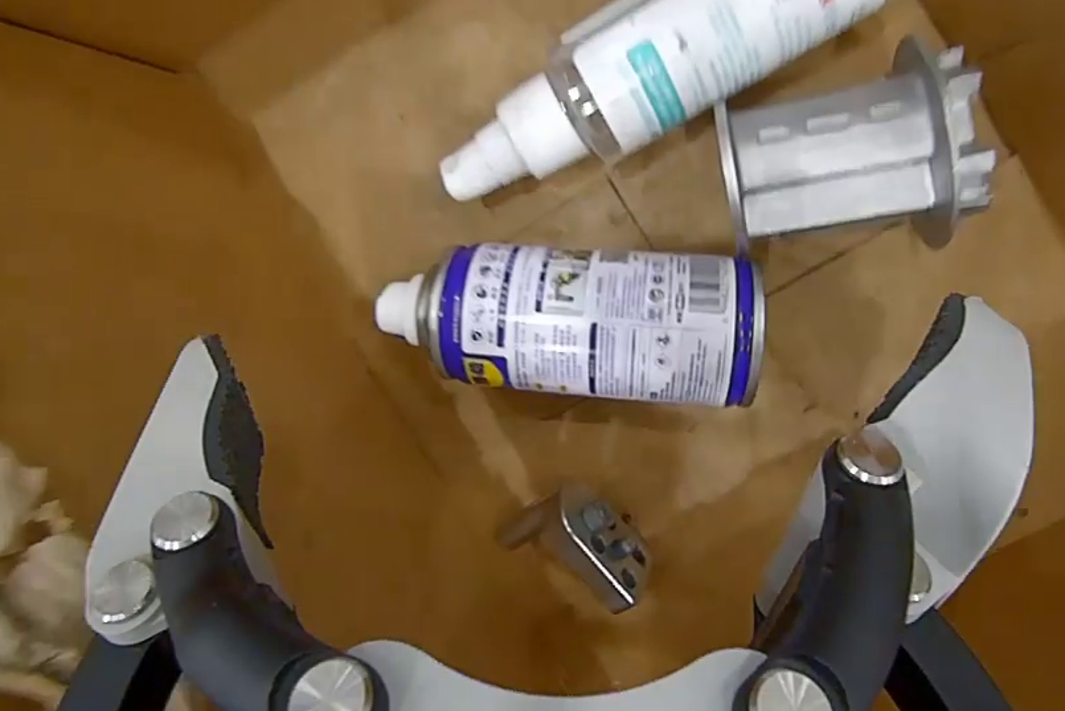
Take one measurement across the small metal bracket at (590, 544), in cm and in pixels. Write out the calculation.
Physical size ~ 4.6 cm
Edges: (528, 505), (648, 580)
Size in the image = sqrt((648 - 528)**2 + (580 - 505)**2) = 142 px
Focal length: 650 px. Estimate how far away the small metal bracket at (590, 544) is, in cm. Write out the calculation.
Depth = focal length * physical size / size in the image = 650 * 4.6 / 142 = 21.1 cm
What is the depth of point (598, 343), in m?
0.175
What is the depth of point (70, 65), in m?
0.182
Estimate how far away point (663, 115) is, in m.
0.180
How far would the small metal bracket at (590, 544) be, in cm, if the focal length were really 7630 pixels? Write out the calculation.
Depth = focal length * physical size / size in the image = 7630 * 4.6 / 142 = 247.2 cm
